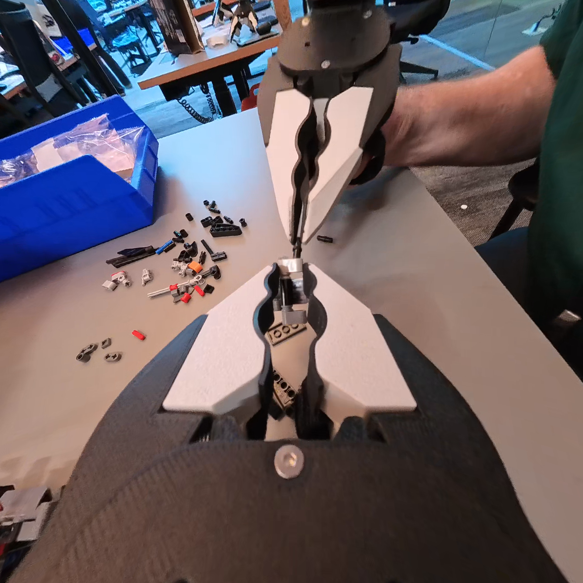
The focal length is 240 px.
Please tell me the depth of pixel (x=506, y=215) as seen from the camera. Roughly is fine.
61 cm.
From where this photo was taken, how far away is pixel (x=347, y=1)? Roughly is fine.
16 cm.
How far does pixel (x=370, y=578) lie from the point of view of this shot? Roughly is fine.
4 cm.
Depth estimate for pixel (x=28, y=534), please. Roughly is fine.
14 cm.
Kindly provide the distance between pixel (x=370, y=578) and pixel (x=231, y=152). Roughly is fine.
48 cm.
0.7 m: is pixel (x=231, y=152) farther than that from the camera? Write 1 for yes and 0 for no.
0
